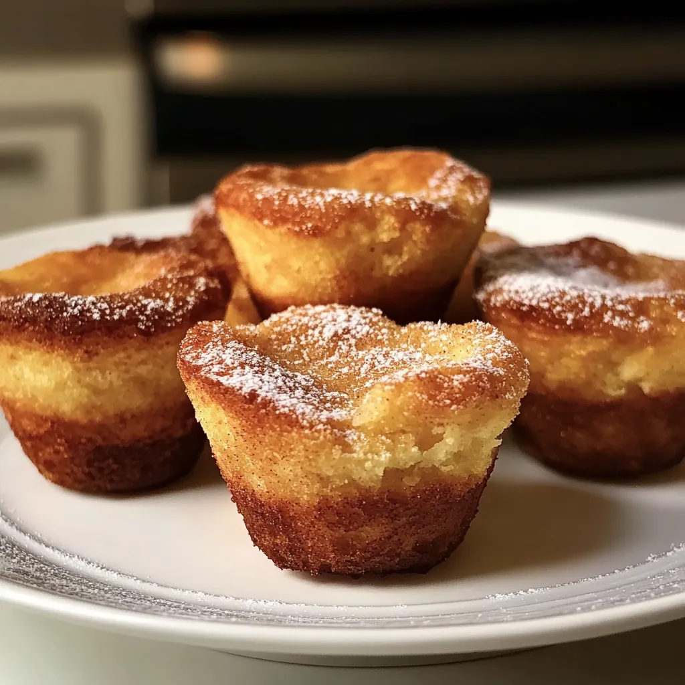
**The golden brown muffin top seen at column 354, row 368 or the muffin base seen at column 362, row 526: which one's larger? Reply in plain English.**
The golden brown muffin top is bigger.

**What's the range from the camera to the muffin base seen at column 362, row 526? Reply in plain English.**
The muffin base seen at column 362, row 526 sits about 29.0 centimeters away.

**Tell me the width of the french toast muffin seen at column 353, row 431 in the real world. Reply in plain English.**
My estimate is 6.0 centimeters.

